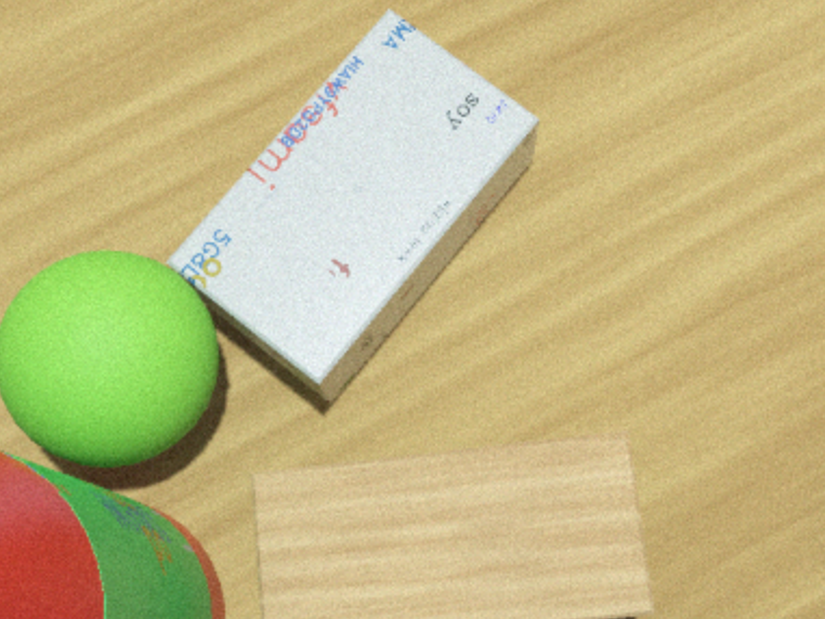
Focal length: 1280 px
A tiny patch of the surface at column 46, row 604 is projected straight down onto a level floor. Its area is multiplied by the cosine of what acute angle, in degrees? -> 67 degrees.
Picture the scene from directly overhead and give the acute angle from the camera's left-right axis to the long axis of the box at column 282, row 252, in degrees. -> 51 degrees.
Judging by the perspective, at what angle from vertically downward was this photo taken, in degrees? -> 14 degrees.
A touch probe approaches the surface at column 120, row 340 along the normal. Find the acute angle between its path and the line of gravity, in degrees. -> 22 degrees.
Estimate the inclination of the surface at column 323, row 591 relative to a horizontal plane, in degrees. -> 0 degrees.
